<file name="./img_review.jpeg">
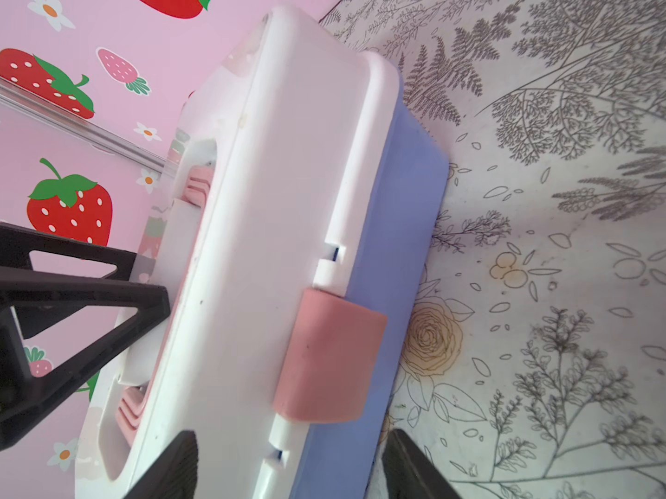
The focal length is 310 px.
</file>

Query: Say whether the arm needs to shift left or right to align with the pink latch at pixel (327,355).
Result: right
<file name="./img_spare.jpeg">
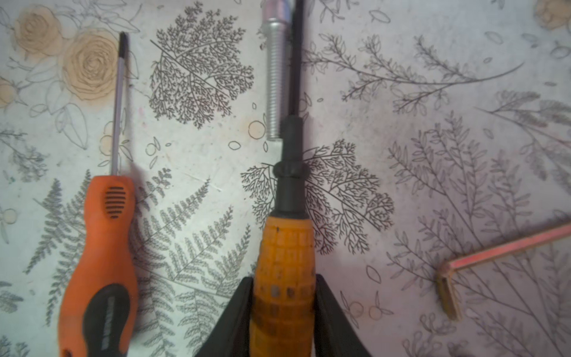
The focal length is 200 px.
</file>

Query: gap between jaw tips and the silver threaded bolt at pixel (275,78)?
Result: roughly 3.8 in
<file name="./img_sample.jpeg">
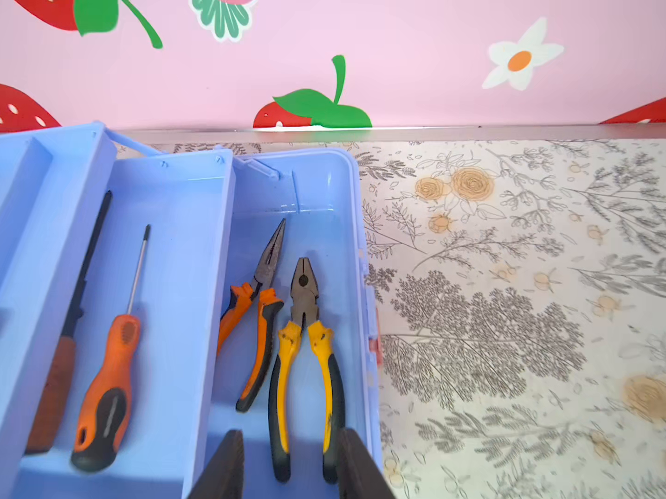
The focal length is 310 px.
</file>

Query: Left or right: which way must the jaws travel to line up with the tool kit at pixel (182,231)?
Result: left
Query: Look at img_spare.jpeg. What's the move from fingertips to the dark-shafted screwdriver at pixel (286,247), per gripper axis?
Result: right 0.1 in, then up 1.0 in, then back 0.1 in
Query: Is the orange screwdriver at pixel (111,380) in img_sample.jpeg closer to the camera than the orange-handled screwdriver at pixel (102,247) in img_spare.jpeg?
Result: no
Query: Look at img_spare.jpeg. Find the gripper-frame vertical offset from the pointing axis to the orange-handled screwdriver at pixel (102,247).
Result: up 0.7 in
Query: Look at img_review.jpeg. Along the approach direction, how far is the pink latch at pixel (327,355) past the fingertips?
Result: roughly 1.5 in
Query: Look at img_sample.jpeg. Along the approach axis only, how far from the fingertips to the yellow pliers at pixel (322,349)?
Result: roughly 5.4 in
